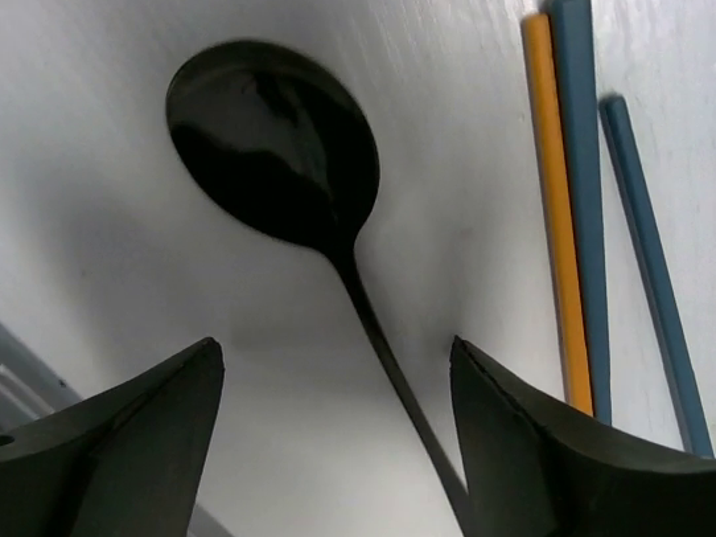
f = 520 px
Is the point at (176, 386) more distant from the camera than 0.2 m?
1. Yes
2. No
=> 2
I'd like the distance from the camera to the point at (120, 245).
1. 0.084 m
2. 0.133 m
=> 2
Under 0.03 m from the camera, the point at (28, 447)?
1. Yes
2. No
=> 2
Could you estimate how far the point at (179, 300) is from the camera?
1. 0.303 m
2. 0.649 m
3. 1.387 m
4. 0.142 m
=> 4
